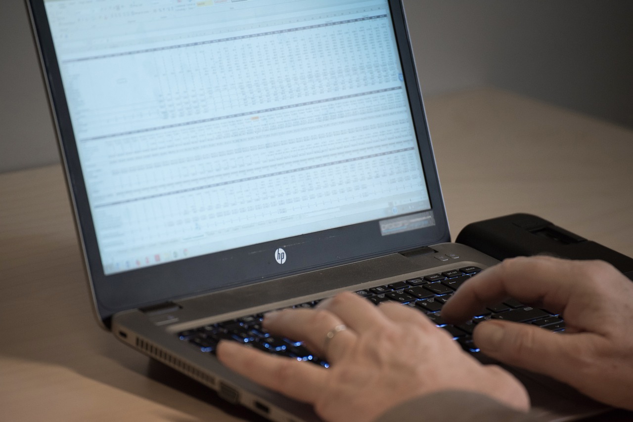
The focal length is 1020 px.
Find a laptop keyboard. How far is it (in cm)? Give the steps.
Position in the image: (396, 291)
Opposite edges: (181, 339), (558, 317)
Size in the image = √((558 − 181)² + (339 − 317)²) = 378 px
True size ≈ 29.3 cm
Depth = focal length × true size / size in the image = 1020 × 29.3 / 378 = 79.1 cm
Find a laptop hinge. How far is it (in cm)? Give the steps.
Position in the image: (160, 309)
Opposite edges: (139, 310), (180, 306)
Size in the image = √((180 − 139)² + (310 − 306)²) = 41 px
True size ≈ 3.2 cm
Depth = focal length × true size / size in the image = 1020 × 3.2 / 41 = 79.6 cm
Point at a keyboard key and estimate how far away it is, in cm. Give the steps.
Position in the image: (521, 315)
Opposite edges: (492, 317), (549, 314)
Size in the image = √((549 − 492)² + (317 − 314)²) = 57 px
True size ≈ 4.5 cm
Depth = focal length × true size / size in the image = 1020 × 4.5 / 57 = 80.5 cm
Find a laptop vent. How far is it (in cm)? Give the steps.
Position in the image: (174, 362)
Opposite edges: (136, 341), (214, 384)
Size in the image = √((214 − 136)² + (384 − 341)²) = 89 px
True size ≈ 6.4 cm
Depth = focal length × true size / size in the image = 1020 × 6.4 / 89 = 73.3 cm
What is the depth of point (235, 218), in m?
0.847
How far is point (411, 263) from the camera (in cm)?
88.2
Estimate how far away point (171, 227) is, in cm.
82.5
